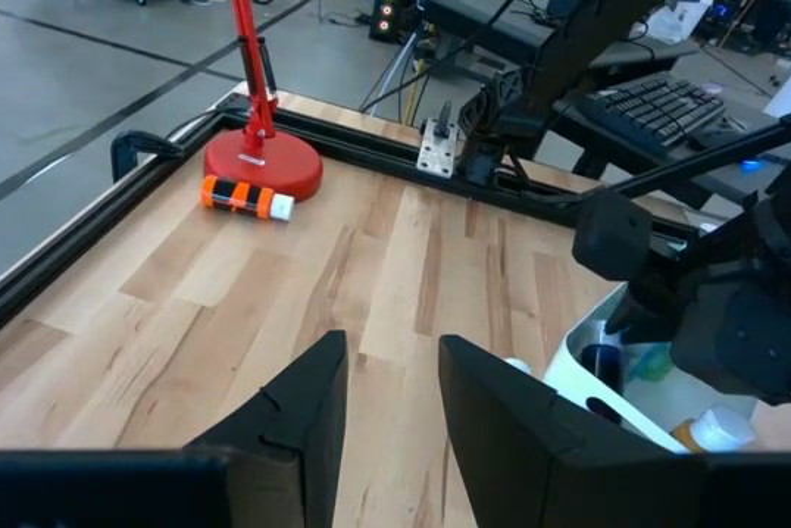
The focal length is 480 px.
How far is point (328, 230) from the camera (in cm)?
54.4
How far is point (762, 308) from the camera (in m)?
0.271
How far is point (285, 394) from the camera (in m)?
0.074
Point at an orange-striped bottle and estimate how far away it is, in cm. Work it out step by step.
Location: (227, 196)
Endpoints: (201, 189), (292, 209)
Span in pixels = sqrt((292 - 201)^2 + (209 - 189)^2) = 93 px
Actual span: about 10.0 cm
Depth = focal length * actual span / span in pixels = 480 * 10.0 / 93 = 51.6 cm
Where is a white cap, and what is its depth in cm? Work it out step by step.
Location: (721, 431)
Endpoints: (696, 442), (745, 417)
Span in pixels = sqrt((745 - 696)^2 + (442 - 417)^2) = 55 px
Actual span: about 3.5 cm
Depth = focal length * actual span / span in pixels = 480 * 3.5 / 55 = 30.5 cm
